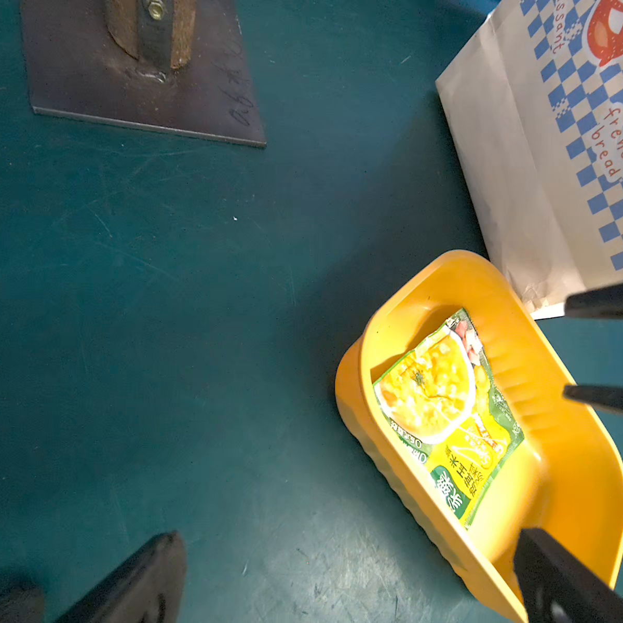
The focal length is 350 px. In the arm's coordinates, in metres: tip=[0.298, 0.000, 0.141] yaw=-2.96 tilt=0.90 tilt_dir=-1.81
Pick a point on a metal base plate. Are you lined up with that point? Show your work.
Metal base plate: pixel (87, 83)
Where the gripper would land if lowered straight down: (254, 487)
Gap right in the image ≈ -0.125 m
Gap up in the image ≈ 0.223 m
Image right, in the arm's axes = (cos(yaw), sin(yaw)) = (cos(-2.96), sin(-2.96)) = (-0.984, -0.181)
Image up, in the arm's axes = (-sin(yaw), cos(yaw)) = (0.181, -0.984)
Move = gap right · image right + gap up · image up = -0.125 · (-0.984, -0.181) + 0.223 · (0.181, -0.984) = (0.163, -0.197) m
Target = tip + move = (0.298, 0.000) + (0.163, -0.197) = (0.461, -0.197) m
Distance to move = √(0.163² + (-0.197)²) = 0.256 m
Lined up (within 0.02 m)? 0.256 ≥ 0.02, so no
